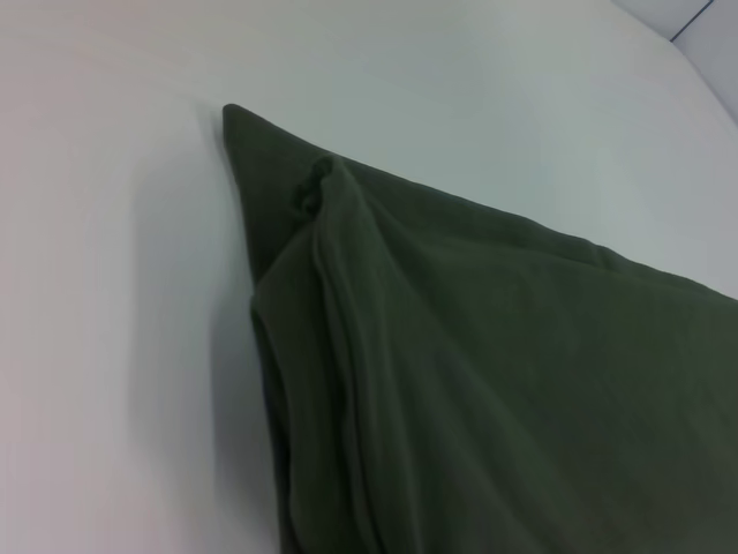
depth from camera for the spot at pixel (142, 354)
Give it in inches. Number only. 8.3
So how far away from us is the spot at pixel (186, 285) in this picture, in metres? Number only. 0.235
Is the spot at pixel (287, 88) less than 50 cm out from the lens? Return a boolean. true
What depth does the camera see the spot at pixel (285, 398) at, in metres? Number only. 0.223
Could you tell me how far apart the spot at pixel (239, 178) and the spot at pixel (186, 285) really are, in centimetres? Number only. 6.5
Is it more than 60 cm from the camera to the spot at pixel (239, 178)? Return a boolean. false
